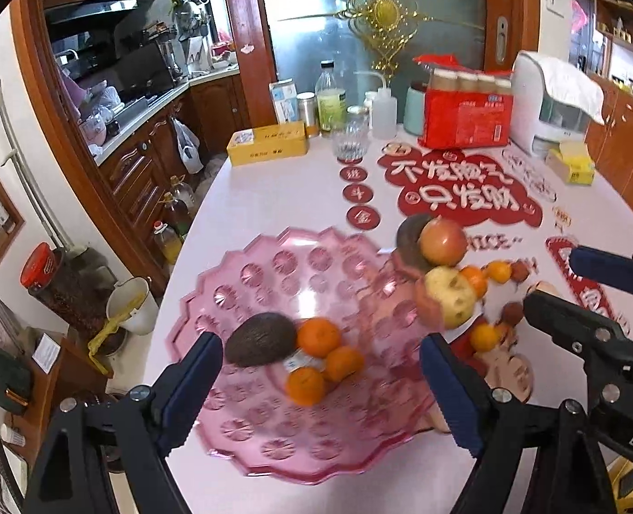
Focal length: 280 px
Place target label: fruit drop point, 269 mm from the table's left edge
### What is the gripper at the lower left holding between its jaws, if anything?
Nothing is gripped

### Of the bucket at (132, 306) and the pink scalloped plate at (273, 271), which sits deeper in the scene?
The bucket.

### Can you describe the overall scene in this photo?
A table with a pale cover and red printed designs holds a scalloped pink dish, assorted fruit, bottles and boxes. Black robot grippers reach in from the bottom and right. Behind the table are a kitchen with wooden cabinets and a frosted glass door with a gold decoration.

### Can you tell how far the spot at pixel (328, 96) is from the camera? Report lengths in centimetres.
58.5 centimetres.

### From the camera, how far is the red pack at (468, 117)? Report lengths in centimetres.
53.2 centimetres.

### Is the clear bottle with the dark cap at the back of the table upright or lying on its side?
Upright

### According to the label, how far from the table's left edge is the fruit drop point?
The fruit drop point is 269 mm from the table's left edge.

